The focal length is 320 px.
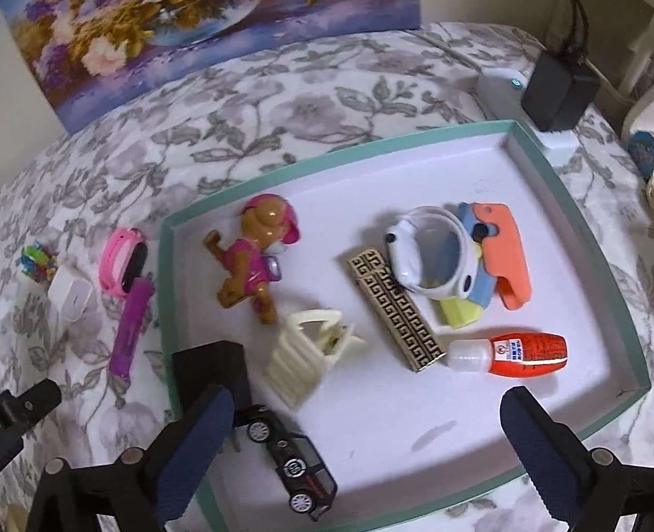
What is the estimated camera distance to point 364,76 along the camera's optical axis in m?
0.298

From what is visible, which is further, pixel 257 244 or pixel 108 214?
pixel 108 214

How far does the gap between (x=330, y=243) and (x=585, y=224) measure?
7.24 inches

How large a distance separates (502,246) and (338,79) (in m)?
0.244

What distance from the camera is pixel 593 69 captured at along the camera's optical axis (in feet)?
0.913

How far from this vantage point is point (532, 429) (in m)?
0.070

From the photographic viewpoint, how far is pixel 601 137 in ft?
0.772

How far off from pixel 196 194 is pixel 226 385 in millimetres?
176

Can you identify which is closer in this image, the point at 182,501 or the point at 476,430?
the point at 182,501

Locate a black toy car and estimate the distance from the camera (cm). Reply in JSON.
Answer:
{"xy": [290, 464], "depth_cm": 14.3}

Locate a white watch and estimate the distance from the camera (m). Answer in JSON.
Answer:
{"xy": [426, 254], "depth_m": 0.194}

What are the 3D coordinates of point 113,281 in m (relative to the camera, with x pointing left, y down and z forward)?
(0.196, 0.009, 0.248)

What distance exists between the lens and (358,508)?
15.2 cm

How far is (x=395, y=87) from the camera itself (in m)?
0.282

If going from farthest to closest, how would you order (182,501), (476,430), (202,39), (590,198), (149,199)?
(202,39) → (149,199) → (590,198) → (476,430) → (182,501)

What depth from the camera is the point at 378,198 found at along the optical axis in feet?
0.762

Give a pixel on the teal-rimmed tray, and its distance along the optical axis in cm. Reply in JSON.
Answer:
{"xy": [576, 229], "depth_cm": 18.1}

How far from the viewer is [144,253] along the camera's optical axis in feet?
0.819

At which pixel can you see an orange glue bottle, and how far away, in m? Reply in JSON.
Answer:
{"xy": [510, 354], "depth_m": 0.154}

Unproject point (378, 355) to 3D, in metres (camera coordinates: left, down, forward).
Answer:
(-0.030, 0.054, 0.188)

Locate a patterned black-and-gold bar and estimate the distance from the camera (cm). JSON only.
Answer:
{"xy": [395, 309], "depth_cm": 18.1}

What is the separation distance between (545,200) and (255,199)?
0.705 ft
